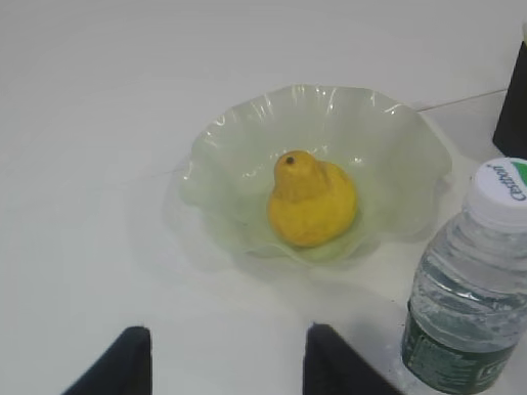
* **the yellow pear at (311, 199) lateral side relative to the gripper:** right
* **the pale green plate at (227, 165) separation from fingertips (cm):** 37.4
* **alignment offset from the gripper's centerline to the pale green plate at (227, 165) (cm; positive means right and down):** (0.5, 4.3)
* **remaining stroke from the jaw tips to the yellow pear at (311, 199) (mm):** 273
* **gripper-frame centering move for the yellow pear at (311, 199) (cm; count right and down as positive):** (6.9, 4.6)
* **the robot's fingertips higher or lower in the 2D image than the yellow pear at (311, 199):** lower
